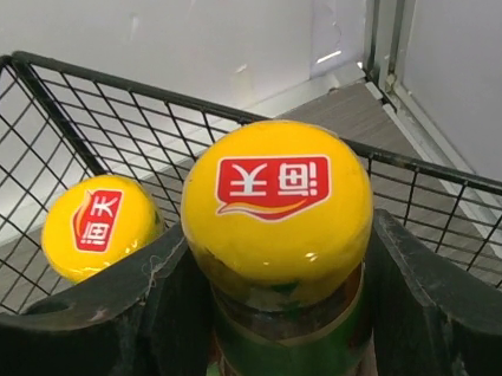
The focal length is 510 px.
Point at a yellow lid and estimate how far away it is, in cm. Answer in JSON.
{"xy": [104, 220], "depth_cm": 14.4}
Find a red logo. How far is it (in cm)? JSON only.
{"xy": [271, 187], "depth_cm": 9.0}
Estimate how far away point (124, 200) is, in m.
0.148
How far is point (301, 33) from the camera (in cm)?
43.1
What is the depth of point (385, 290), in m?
0.111
